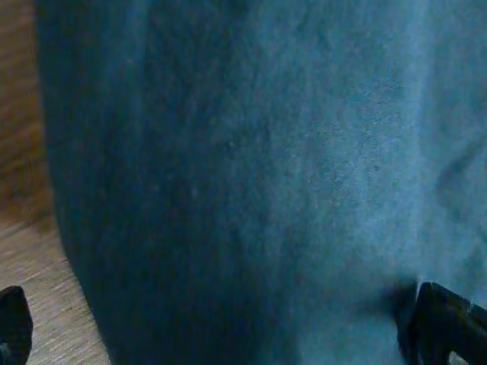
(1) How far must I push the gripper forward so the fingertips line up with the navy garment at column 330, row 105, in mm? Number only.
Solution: 61
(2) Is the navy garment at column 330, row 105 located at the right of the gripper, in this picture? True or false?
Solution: true
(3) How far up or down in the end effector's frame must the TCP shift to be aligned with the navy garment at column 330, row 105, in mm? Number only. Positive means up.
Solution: 31
